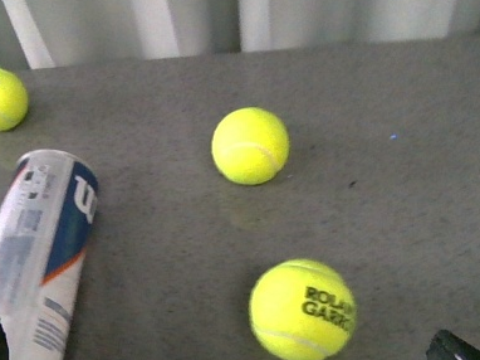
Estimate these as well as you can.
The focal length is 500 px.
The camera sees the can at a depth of 34.1 cm.
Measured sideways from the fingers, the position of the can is 10.7 cm left.
